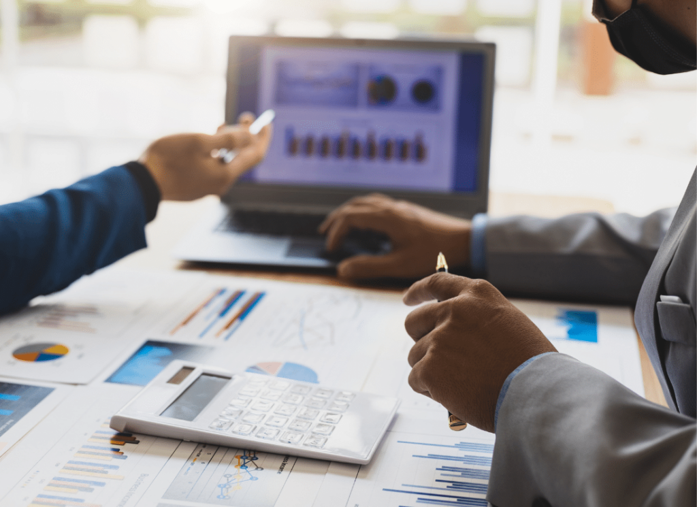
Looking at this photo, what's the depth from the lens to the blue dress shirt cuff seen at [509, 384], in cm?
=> 65.7
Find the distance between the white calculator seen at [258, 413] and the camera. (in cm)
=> 71.8
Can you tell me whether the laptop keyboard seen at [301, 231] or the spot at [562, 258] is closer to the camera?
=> spot at [562, 258]
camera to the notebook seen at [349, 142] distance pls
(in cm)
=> 120.6
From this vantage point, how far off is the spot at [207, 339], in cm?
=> 85.3
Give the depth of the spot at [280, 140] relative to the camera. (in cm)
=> 121.2
